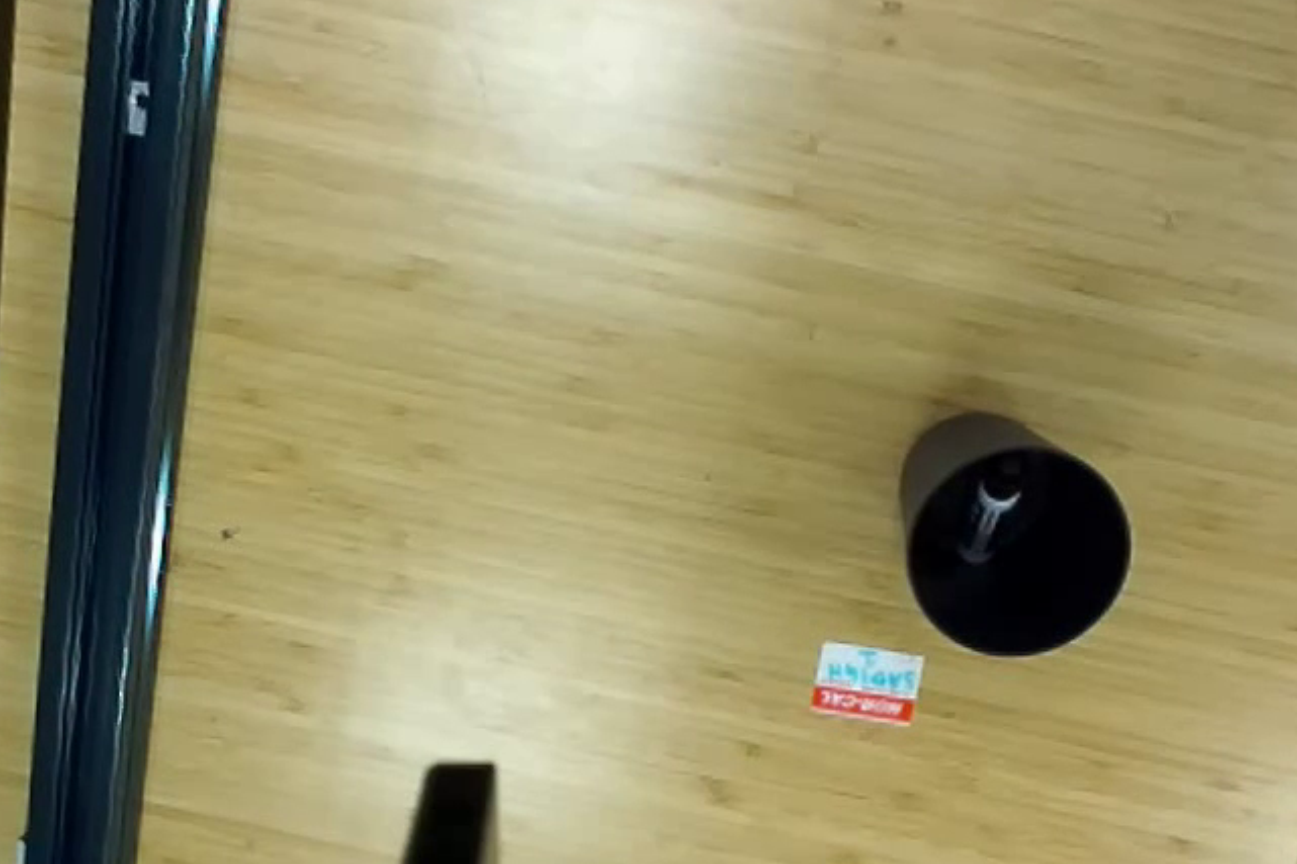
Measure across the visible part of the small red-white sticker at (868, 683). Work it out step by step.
Physical size ≈ 5.3 cm
Opposite edges: (816, 675), (918, 692)
Apparent size = √((918 − 816)² + (692 − 675)²) = 103 px
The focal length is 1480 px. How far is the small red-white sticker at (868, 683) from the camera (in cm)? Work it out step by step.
Depth = focal length × physical size ÷ apparent size = 1480 × 5.3 ÷ 103 = 76.2 cm
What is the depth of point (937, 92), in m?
0.658
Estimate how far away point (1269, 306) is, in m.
0.679
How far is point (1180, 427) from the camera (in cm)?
70.1
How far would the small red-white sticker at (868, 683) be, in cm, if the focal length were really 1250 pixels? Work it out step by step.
Depth = focal length × physical size ÷ apparent size = 1250 × 5.3 ÷ 103 = 64.3 cm
